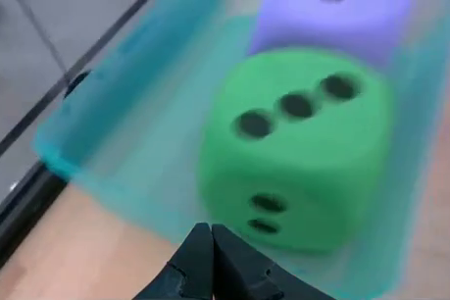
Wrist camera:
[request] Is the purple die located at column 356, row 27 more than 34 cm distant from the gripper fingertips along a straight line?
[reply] No.
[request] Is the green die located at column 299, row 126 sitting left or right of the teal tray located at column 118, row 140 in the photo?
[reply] Right.
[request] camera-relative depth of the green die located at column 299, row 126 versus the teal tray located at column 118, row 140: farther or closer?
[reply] Closer.
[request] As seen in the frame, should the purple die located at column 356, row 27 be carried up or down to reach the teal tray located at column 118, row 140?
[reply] Down.
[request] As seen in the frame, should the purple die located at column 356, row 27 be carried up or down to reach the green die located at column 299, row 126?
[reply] Down.
